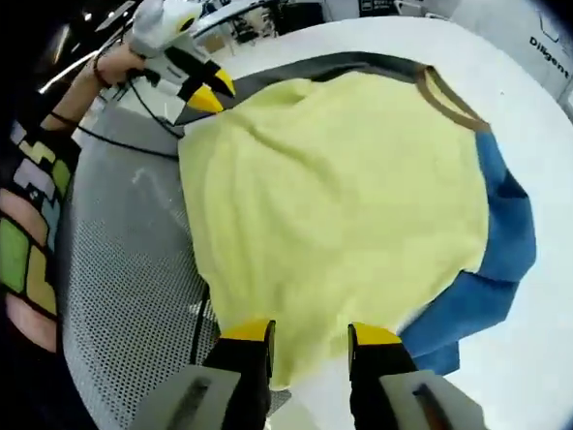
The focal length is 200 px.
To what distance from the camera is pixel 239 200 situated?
222 mm

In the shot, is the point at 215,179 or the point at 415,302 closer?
the point at 415,302

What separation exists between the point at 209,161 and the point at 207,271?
148mm

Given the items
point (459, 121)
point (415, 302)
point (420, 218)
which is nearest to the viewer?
point (415, 302)

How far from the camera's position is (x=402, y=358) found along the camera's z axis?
2.32 inches

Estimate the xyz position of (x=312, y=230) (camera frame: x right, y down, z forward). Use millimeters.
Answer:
(24, 15, 188)

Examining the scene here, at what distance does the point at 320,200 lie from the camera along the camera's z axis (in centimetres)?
19.6

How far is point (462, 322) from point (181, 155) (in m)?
0.411

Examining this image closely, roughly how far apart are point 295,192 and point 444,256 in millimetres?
159

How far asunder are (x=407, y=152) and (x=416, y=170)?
25 millimetres

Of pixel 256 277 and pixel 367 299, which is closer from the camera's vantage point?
pixel 367 299

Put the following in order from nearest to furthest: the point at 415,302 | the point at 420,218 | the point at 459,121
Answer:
the point at 415,302 < the point at 420,218 < the point at 459,121

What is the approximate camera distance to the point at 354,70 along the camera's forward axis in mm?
252

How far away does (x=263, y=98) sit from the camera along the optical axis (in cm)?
26.6

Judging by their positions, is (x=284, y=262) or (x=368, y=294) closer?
(x=368, y=294)

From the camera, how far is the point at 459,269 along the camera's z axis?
0.434ft

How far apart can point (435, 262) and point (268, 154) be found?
21.1cm

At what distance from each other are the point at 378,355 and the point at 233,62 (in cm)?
57.2

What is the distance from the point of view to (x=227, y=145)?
0.860ft

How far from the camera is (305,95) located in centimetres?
24.8

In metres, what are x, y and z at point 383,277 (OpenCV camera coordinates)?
(0.082, 0.053, 0.153)

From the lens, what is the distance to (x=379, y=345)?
0.074 metres

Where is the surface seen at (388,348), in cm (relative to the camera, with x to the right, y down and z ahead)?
(4.5, 6.0, 6.9)
